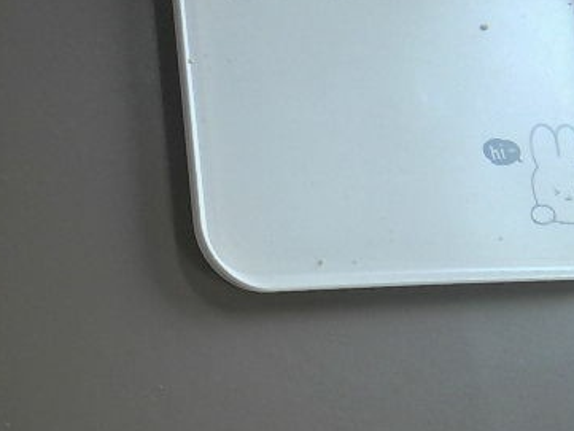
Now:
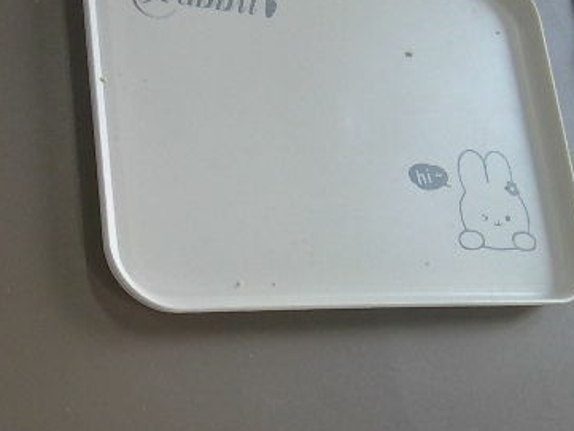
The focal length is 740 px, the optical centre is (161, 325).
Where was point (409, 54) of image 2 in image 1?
[484, 28]
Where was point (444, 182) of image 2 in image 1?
[517, 157]
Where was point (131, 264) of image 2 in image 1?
[220, 245]
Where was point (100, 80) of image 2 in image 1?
[189, 61]
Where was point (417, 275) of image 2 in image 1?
[491, 251]
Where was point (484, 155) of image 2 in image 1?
[555, 129]
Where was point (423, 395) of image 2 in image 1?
[496, 369]
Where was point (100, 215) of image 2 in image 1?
[190, 196]
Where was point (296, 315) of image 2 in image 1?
[376, 292]
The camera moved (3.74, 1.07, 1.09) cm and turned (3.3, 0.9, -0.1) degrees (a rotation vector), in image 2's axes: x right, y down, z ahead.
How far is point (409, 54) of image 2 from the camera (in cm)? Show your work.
Match in image 1: (484, 28)
Lens distortion: small
Without the rotation = (484, 28) rotated by (-3.3, -0.9, 0.1) degrees = (464, 79)
Parallax in x = 464 - 409 = 55 px
Pixels from centre = 464 - 161 = 303 px
Depth = (focal length · move right - pixels from centre · move ahead) / parallax = (740 · 3.74 - 303 · 1.09) / 55 = (2767.6 - 330.27) / 55 = 2437.33 / 55 = 44.3 cm
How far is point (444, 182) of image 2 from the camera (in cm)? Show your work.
Match in image 1: (517, 157)
Lens distortion: small
Without the rotation = (517, 157) rotated by (-3.3, -0.9, 0.1) degrees = (499, 203)
Parallax in x = 499 - 444 = 55 px
Pixels from centre = 499 - 161 = 338 px
Depth = (focal length · move right - pixels from centre · move ahead) / parallax = (740 · 3.74 - 338 · 1.09) / 55 = (2767.6 - 368.42) / 55 = 2399.18 / 55 = 43.6 cm
